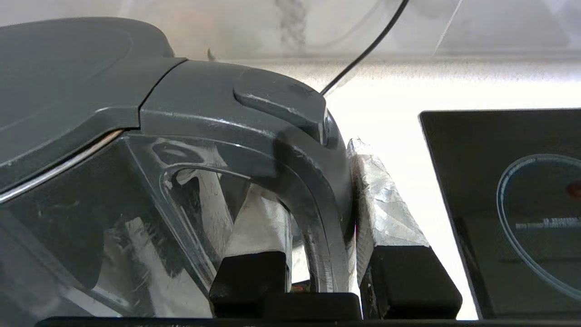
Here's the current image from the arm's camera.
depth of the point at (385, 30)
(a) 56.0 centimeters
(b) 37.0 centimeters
b
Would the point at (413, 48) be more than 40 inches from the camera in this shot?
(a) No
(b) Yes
a
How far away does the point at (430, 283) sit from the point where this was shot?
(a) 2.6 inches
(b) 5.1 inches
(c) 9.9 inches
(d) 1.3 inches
a
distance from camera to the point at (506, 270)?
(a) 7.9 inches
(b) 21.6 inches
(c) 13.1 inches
c
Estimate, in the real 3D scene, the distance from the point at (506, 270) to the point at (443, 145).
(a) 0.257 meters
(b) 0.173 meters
b
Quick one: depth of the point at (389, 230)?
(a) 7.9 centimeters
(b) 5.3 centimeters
a
